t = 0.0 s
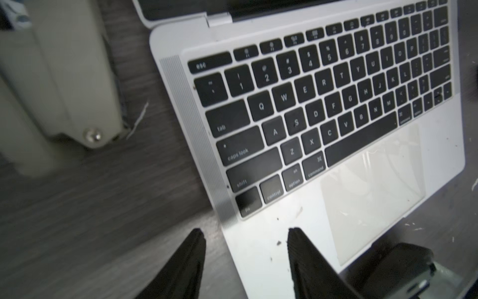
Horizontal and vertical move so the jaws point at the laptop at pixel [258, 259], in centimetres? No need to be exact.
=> 1 cm to the right, 4 cm down
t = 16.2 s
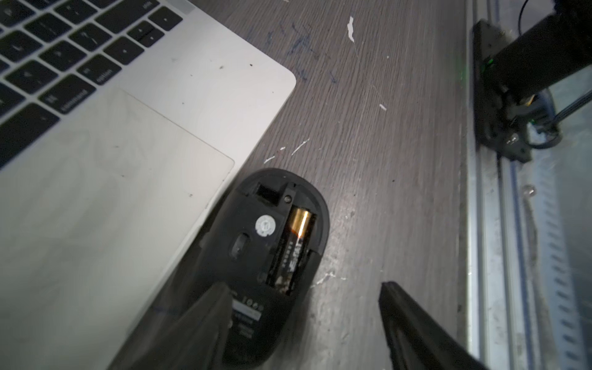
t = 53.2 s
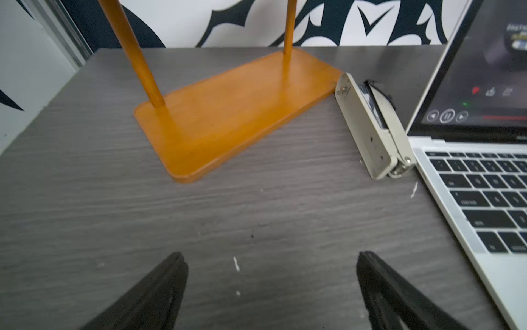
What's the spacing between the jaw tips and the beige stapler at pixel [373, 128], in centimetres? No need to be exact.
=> Approximately 17 cm
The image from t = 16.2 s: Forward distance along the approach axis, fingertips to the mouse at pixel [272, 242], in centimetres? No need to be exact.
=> Approximately 2 cm
